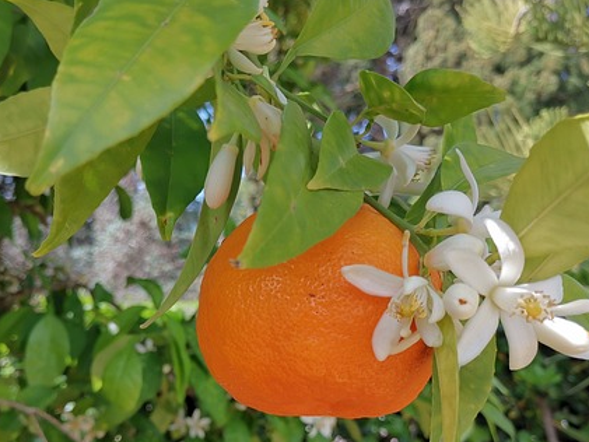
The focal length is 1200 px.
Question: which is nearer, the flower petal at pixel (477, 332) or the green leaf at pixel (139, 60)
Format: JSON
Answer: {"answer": "green leaf"}

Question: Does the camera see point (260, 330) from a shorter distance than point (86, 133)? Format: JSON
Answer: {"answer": false}

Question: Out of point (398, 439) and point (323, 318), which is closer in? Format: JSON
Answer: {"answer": "point (323, 318)"}

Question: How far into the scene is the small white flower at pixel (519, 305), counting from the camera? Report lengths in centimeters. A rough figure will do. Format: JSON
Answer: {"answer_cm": 32}

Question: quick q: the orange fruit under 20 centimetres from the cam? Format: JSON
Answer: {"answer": false}

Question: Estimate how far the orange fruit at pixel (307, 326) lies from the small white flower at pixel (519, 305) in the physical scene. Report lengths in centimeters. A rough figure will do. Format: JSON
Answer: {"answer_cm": 6}

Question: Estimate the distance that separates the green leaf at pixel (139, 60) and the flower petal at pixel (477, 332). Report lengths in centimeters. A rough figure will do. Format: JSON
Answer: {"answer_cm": 12}

